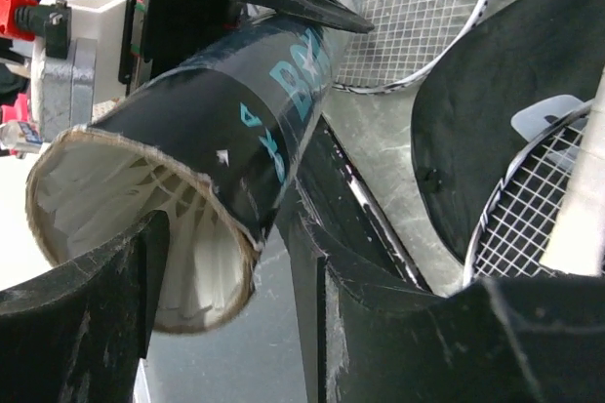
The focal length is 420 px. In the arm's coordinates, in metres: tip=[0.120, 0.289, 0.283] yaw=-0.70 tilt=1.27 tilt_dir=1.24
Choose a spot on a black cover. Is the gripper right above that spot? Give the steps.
Black cover: at (529, 57)
Going straight down, the gripper lands at: (229, 220)
Error right in the picture: about 0.036 m
Error up in the picture: about 0.135 m
Picture right, in the arm's axes = (cos(yaw), sin(yaw)) = (cos(-0.70), sin(-0.70)) = (0.765, -0.644)
Picture up, in the arm's axes = (-sin(yaw), cos(yaw)) = (0.644, 0.765)
Move = error right * picture right + error up * picture up = 0.036 * (0.765, -0.644) + 0.135 * (0.644, 0.765) = (0.114, 0.080) m
Target = tip + move = (0.120, 0.289) + (0.114, 0.080) = (0.234, 0.369) m
Distance to move = sqrt(0.114^2 + 0.080^2) = 0.139 m
Lined up (within 0.02 m)? 0.139 >= 0.02, so no
